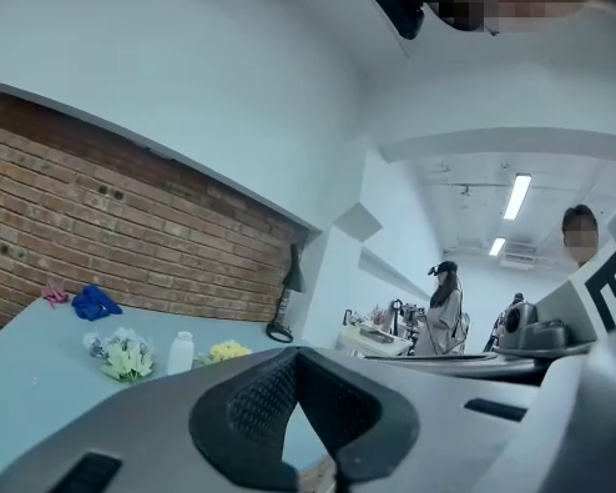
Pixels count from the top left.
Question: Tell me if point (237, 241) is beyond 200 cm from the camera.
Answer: Nope

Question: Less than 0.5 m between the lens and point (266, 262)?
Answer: Nope

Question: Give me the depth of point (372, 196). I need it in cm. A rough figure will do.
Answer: 121 cm

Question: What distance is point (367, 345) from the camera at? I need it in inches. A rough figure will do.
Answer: 48 in

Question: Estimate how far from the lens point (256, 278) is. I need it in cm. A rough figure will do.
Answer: 105 cm

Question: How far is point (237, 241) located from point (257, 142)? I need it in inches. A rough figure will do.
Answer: 20 in

